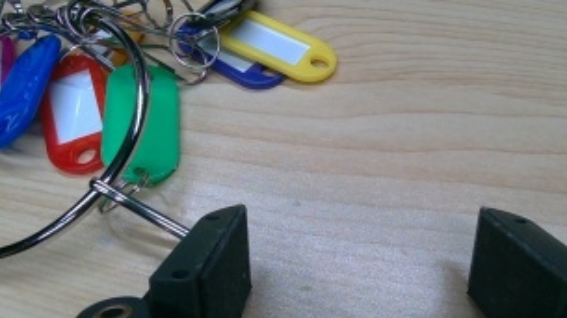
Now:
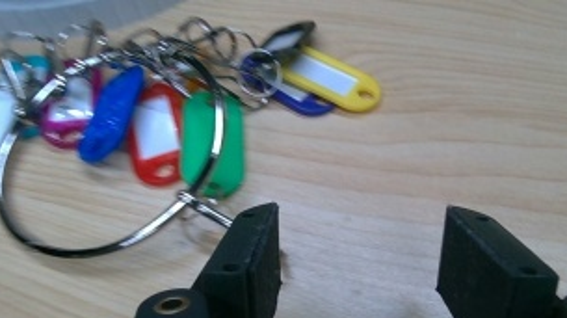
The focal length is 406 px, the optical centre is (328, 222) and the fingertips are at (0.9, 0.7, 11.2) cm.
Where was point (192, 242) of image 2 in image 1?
[117, 238]
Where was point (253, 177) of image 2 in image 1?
[190, 160]
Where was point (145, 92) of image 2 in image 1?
[63, 66]
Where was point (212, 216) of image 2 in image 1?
[134, 207]
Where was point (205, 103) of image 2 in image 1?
[132, 77]
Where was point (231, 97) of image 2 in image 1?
[164, 70]
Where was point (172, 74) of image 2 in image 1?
[92, 44]
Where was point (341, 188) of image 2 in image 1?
[290, 170]
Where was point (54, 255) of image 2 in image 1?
out of view
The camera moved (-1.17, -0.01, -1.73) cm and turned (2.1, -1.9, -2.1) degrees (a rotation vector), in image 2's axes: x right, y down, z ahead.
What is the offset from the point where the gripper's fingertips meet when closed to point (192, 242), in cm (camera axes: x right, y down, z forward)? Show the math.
Same point in image 1: (117, 238)
Lens distortion: small
Without the rotation = (117, 238) rotated by (-2.1, 1.9, 2.1) degrees = (133, 245)
Disparity in x = 133 − 192 = -59 px
Pixels from centre = 133 − 328 = -195 px
Depth = (focal length × move right − pixels from centre × move ahead) ÷ disparity = (406 × (-1.17) − (-195) × (-1.73)) ÷ (-59) = (-475.02 − 337.35) ÷ (-59) = -812.37 ÷ (-59) = 13.8 cm
Right of the camera = (x − centre x) × depth ÷ focal length = (192 − 328) × 13.8 ÷ 406 = -4.6 cm
Down from the camera = (y − centre y) × depth ÷ focal length = (242 − 222) × 13.8 ÷ 406 = 0.7 cm
Offset = (right, down, depth) − fingertips = (-4.6, 0.7, 13.8) − (0.9, 0.7, 11.2) = (-5.5, 0.0, 2.6) cm
Between the fingers? no
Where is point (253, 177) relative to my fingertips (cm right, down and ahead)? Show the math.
Same point in image 1: (190, 160)
Lens distortion: small
Without the rotation = (190, 160) rotated by (-2.1, 1.9, 2.1) degrees = (208, 171)
Disparity in x = 208 − 253 = -45 px
Pixels from centre = 208 − 328 = -120 px
Depth = (focal length × move right − pixels from centre × move ahead) ÷ disparity = (406 × (-1.17) − (-120) × (-1.73)) ÷ (-45) = (-475.02 − 207.6) ÷ (-45) = -682.62 ÷ (-45) = 15.2 cm
Right of the camera = (x − centre x) × depth ÷ focal length = (253 − 328) × 15.2 ÷ 406 = -2.8 cm
Down from the camera = (y − centre y) × depth ÷ focal length = (177 − 222) × 15.2 ÷ 406 = -1.7 cm
Offset = (right, down, depth) − fingertips = (-2.8, -1.7, 15.2) − (0.9, 0.7, 11.2) = (-3.7, -2.4, 4.0) cm
Between the fingers? no
